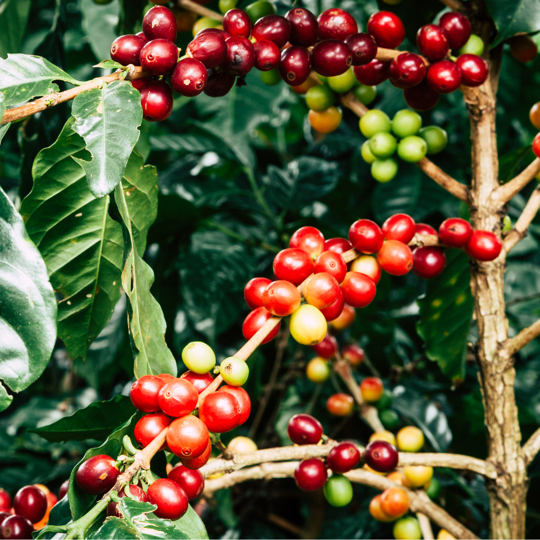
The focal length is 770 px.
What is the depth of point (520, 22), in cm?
35.3
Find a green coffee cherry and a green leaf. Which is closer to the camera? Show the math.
Green coffee cherry: at (198, 357), depth ≈ 29.4 cm
Green leaf: at (74, 241), depth ≈ 34.6 cm
Comparison: 29.4 < 34.6
Answer: green coffee cherry
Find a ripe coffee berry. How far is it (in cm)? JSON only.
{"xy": [310, 474], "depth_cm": 35.2}
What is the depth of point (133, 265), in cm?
30.3
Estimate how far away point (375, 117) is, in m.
0.38
